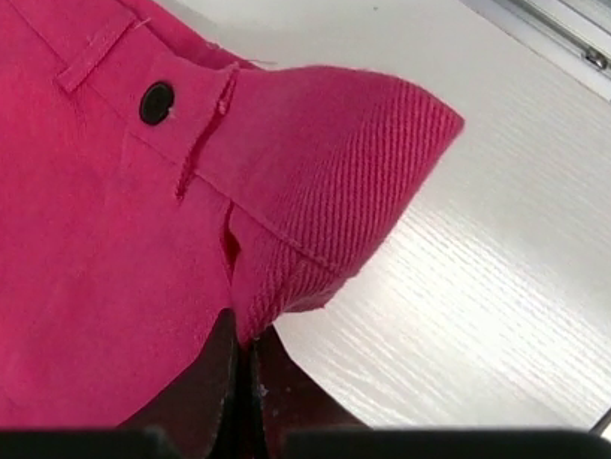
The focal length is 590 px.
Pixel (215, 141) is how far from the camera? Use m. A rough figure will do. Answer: 0.24 m
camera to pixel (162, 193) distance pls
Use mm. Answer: 260 mm
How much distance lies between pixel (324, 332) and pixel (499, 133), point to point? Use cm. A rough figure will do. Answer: 13 cm
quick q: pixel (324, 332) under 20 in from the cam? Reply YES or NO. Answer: YES
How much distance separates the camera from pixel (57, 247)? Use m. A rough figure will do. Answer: 0.29 m
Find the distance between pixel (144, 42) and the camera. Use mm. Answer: 284 mm
